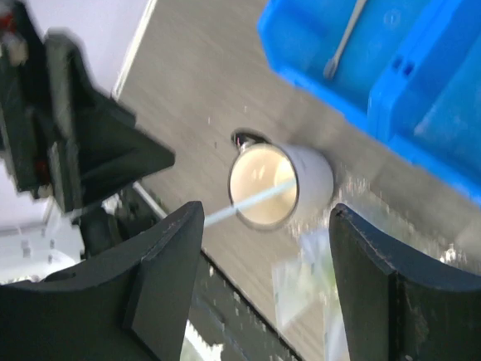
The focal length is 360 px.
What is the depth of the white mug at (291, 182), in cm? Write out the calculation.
Actual span ≈ 11.7 cm
Edge pixels: (229, 178), (332, 186)
Span in pixels = √((332 - 229)² + (186 - 178)²) = 103 px
Distance = focal length · actual span / span in pixels = 360 · 11.7 / 103 = 40.9 cm
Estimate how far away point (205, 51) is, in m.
0.546
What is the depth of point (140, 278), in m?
0.079
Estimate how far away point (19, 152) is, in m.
0.185
